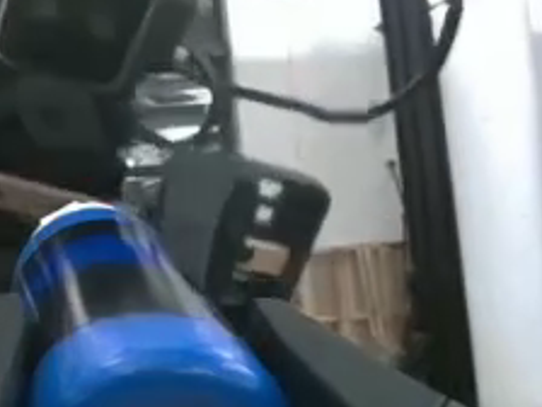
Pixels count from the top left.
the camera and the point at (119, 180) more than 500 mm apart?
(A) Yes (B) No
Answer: B
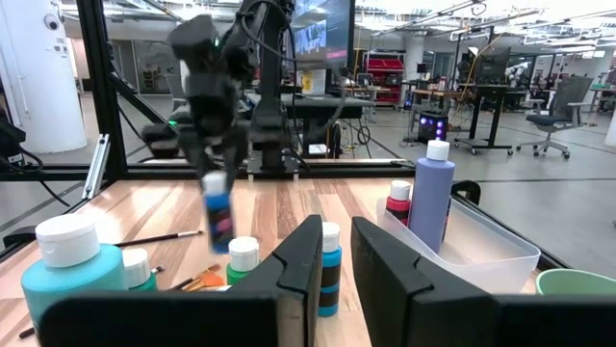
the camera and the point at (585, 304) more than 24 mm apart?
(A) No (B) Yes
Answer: B
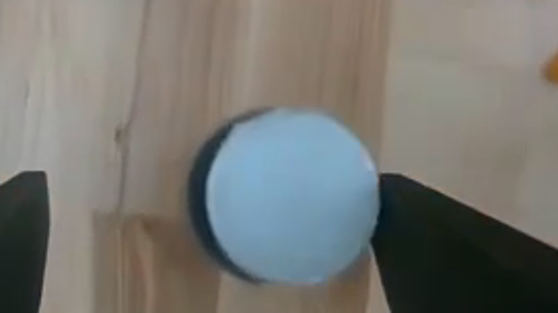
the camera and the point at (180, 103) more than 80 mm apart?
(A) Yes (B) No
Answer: A
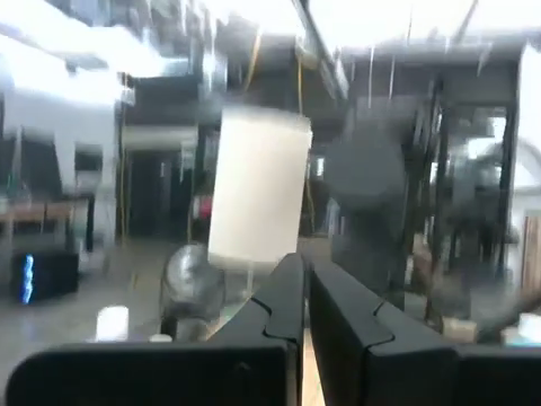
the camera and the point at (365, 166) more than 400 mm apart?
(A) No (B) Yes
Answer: A
